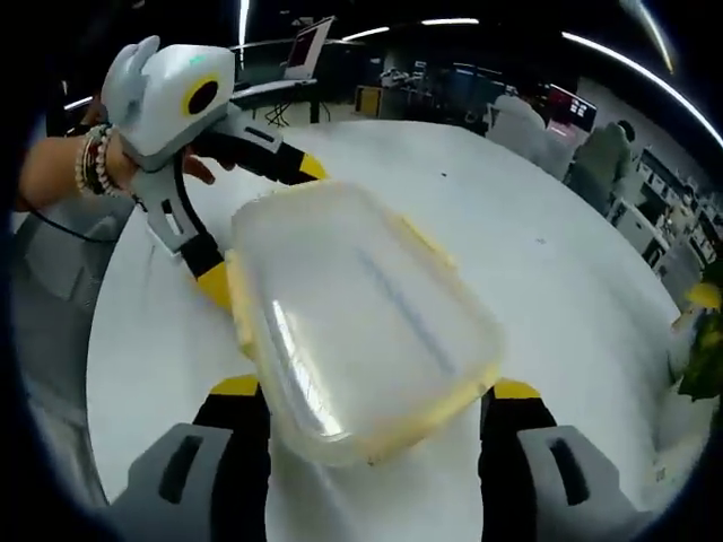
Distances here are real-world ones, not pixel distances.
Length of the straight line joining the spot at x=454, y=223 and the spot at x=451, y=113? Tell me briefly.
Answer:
About 5164 mm apart.
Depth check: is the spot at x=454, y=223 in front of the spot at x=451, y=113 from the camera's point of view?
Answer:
yes
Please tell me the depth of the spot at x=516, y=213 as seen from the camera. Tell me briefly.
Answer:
341 mm, roughly.
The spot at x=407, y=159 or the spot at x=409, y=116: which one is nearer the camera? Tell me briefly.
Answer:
the spot at x=407, y=159
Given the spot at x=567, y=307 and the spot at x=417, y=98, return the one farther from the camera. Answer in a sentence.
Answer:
The spot at x=417, y=98 is further away.
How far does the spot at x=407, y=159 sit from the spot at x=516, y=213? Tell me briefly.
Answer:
Just about 239 mm.
